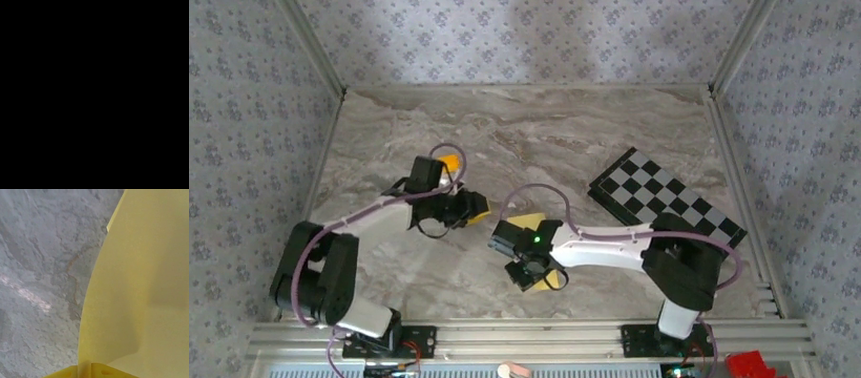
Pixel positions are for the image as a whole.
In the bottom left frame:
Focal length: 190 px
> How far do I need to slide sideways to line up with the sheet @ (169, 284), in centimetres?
right 4.1 centimetres
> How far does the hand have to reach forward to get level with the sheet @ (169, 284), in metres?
0.018 metres
